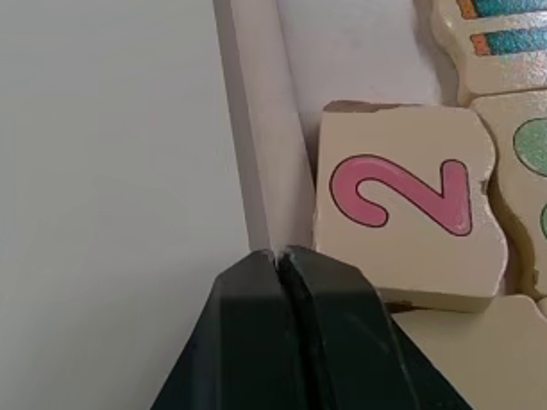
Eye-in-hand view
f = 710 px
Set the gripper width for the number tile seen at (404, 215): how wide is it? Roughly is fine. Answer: Just about 1 inch.
